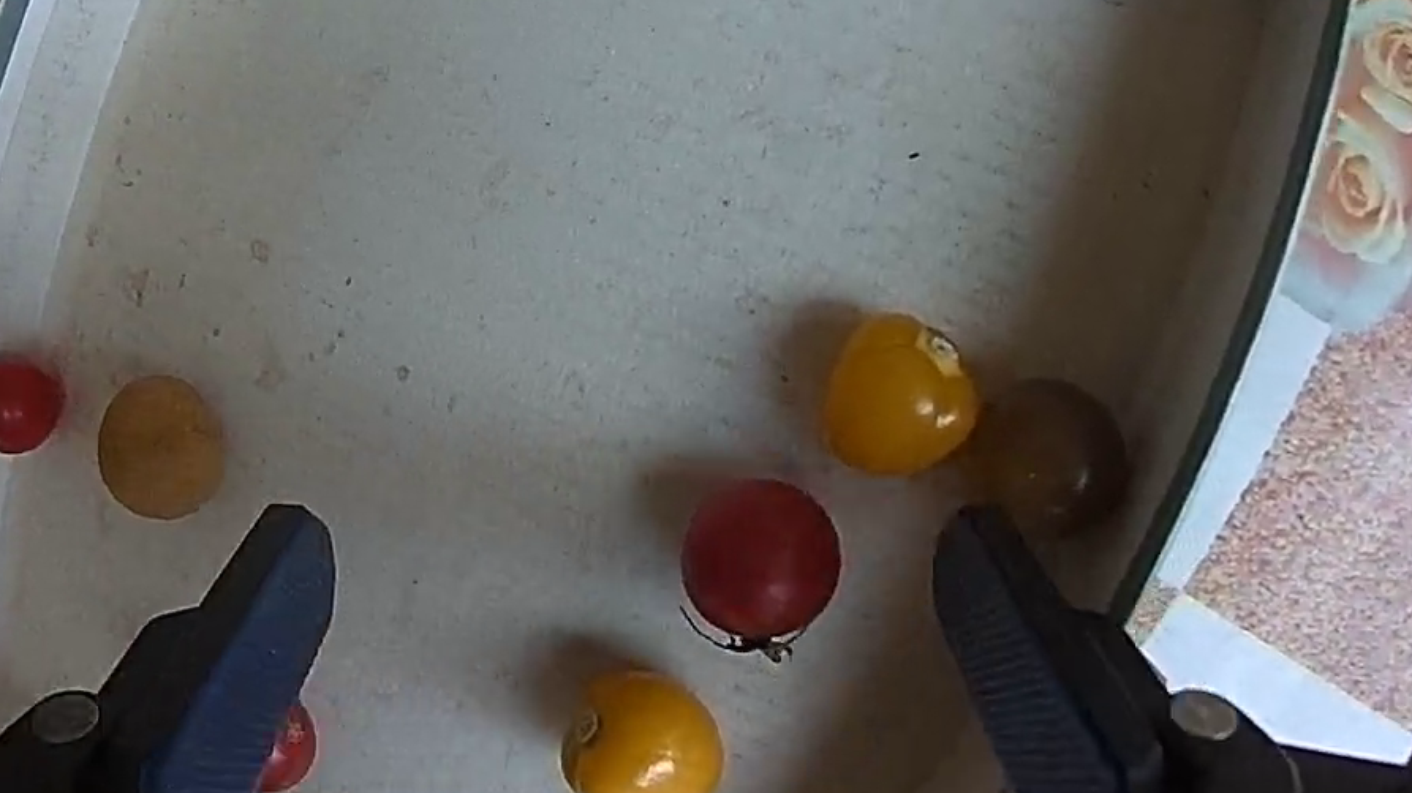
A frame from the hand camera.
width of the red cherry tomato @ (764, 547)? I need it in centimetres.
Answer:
2.2 centimetres
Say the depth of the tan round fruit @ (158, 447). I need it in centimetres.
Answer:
15.4 centimetres
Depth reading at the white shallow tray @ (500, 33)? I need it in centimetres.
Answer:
15.9 centimetres
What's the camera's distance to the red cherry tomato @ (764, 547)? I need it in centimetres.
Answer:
12.8 centimetres
